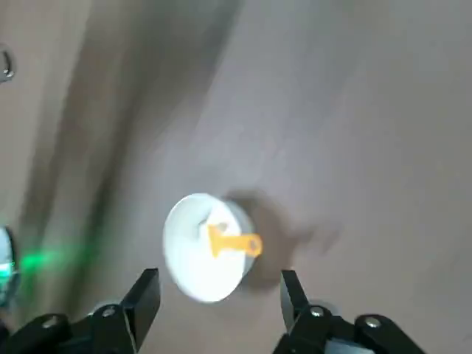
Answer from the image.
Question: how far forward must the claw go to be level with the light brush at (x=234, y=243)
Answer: 139 mm more.

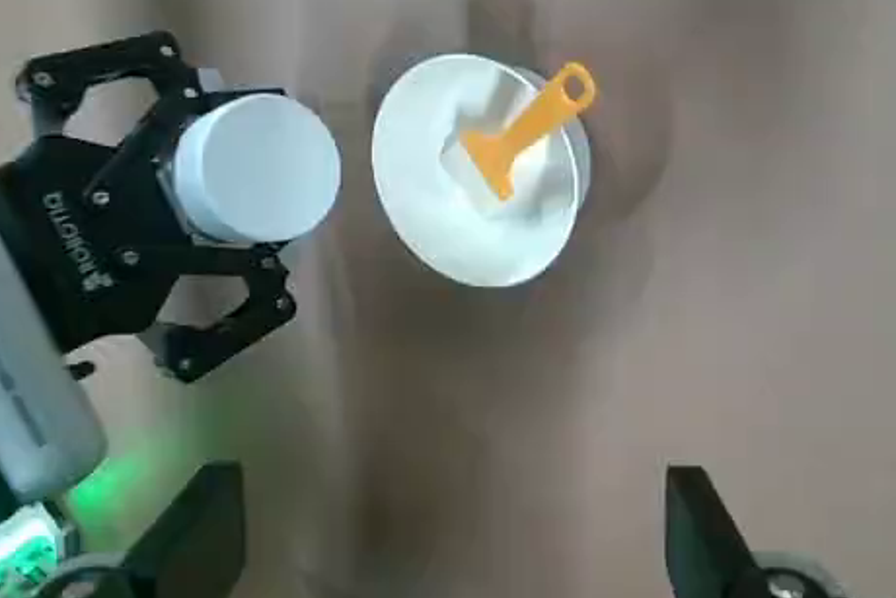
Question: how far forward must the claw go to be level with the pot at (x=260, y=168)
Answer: 120 mm more.

